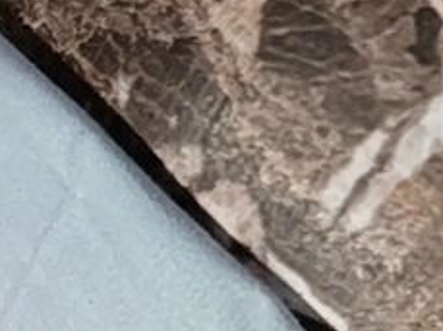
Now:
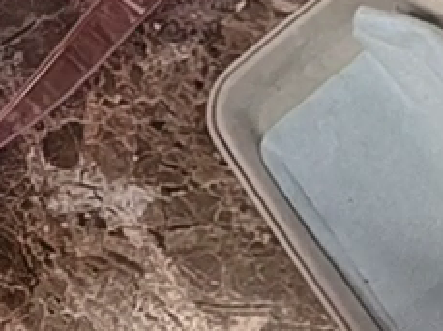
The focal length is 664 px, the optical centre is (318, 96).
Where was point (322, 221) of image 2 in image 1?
out of view
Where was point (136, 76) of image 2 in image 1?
out of view
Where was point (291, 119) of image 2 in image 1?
out of view
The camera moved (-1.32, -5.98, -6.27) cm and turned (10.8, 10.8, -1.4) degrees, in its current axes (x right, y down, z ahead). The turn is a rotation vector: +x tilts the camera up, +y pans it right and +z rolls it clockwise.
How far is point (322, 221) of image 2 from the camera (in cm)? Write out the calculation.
In image 1: out of view, so can't triangulate
Estimated depth ≈ 16.8 cm
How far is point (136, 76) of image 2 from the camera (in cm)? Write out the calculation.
In image 1: out of view, so can't triangulate
Estimated depth ≈ 20.1 cm
